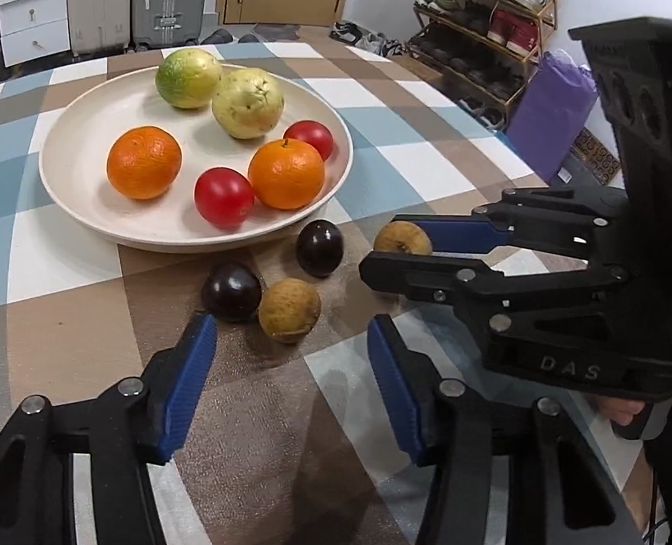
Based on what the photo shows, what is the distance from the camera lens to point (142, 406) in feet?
0.234

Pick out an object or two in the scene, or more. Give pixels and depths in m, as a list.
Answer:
- dark plum [232,292]: 0.157 m
- shoe rack [487,13]: 1.269 m

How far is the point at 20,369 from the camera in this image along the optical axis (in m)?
0.112

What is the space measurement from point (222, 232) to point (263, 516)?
0.153 m

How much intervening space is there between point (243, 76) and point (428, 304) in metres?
0.198

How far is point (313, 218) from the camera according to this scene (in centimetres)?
22.2

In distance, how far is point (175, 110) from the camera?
0.829 feet

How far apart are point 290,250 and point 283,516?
14.6 cm

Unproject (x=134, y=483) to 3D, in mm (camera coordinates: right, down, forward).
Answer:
(-35, 41, 47)

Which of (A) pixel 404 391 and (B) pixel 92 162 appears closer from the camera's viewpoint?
(A) pixel 404 391

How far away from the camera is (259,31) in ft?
6.120

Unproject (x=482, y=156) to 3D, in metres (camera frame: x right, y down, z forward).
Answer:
(0.164, -0.122, 0.341)

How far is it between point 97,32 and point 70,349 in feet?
6.054

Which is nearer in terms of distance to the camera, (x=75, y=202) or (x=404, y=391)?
(x=404, y=391)

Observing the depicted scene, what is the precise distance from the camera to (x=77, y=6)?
0.897 metres

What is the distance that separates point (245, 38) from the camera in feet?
4.935

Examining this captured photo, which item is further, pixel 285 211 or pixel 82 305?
pixel 285 211

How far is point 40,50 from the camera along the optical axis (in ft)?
3.193
